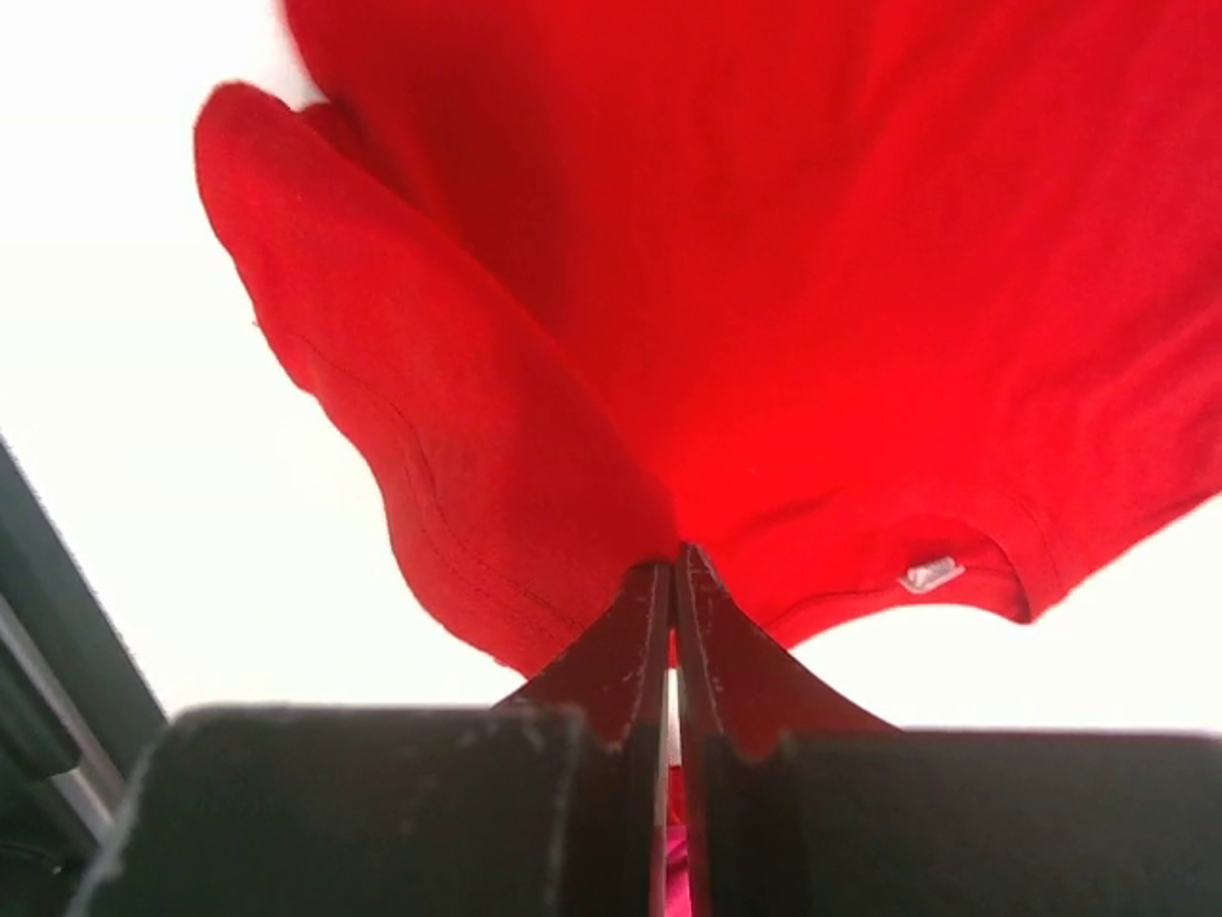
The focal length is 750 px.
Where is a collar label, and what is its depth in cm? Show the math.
Position in the image: (930, 570)
Opposite edges: (903, 586), (959, 565)
Apparent size = √((959 − 903)² + (586 − 565)²) = 60 px
Physical size ≈ 3.2 cm
Distance = focal length × physical size ÷ apparent size = 750 × 3.2 ÷ 60 = 40.0 cm
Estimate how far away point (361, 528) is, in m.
0.281
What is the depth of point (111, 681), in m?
0.282
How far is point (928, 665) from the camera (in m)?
0.440
